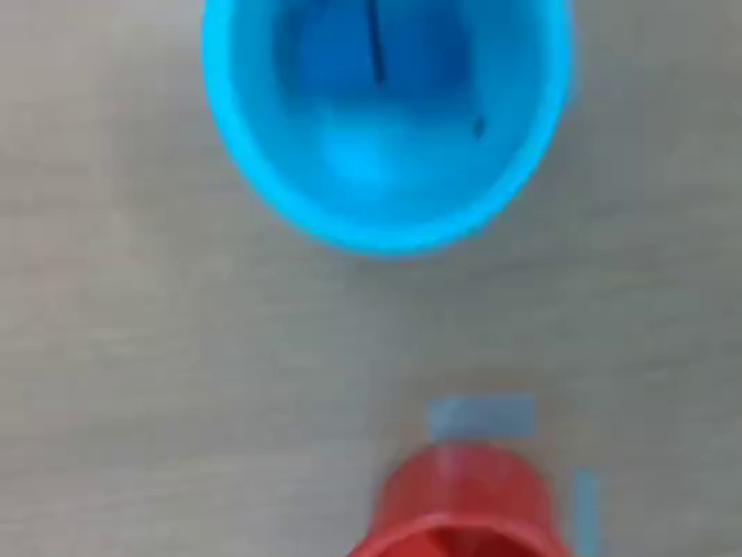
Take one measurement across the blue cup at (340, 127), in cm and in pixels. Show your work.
Real size ≈ 9.4 cm
Opposite edges: (218, 127), (555, 127)
Size in pixels = 555 − 218 = 337 px
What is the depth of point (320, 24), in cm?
28.9
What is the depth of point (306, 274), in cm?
32.6
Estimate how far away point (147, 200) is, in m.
0.319
